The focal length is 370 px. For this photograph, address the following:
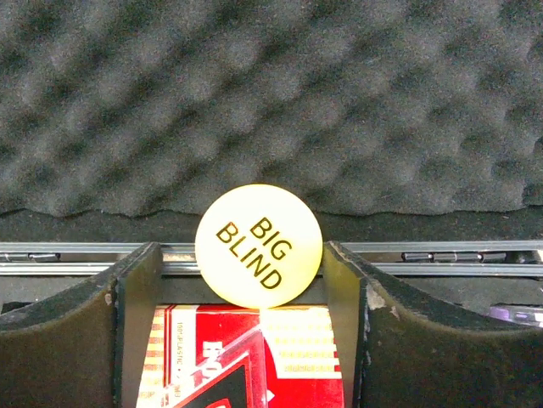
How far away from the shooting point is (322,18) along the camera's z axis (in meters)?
0.13

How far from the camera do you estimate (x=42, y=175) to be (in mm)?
148

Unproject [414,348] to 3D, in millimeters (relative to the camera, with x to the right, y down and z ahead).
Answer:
(26, 27, 69)

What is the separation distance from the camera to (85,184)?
0.15m

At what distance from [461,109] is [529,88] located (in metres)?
0.03

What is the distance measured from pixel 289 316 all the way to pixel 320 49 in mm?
100

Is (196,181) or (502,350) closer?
(502,350)

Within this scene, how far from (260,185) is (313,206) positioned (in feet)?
0.11

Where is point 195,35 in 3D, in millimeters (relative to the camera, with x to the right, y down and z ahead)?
(-27, -59, 129)

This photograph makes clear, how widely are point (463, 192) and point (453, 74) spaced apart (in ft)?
0.17

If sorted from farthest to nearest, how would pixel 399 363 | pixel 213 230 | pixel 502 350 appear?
pixel 213 230 → pixel 399 363 → pixel 502 350

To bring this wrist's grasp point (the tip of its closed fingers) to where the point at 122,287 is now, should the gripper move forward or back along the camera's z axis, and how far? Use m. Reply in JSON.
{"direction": "back", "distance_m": 0.053}

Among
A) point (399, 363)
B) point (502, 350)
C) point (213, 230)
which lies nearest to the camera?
point (502, 350)

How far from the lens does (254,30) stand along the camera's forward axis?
0.13m

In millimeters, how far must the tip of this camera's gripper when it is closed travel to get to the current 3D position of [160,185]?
43

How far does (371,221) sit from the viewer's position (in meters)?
0.16

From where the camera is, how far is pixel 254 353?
0.14 meters

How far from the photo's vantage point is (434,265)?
15.8 centimetres

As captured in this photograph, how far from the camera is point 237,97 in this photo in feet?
0.46

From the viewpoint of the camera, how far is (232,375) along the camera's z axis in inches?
5.51

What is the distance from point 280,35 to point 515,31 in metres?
0.08

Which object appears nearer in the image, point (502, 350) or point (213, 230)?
point (502, 350)

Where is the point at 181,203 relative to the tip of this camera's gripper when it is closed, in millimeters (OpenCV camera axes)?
(-27, -18, 9)

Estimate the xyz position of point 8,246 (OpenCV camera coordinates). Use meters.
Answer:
(-0.111, 0.018, 0.146)

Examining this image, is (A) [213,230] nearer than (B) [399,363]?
No

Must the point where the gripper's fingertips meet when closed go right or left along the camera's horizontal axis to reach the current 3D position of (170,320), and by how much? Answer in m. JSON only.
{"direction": "left", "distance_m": 0.028}

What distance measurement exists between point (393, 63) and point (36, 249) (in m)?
0.16
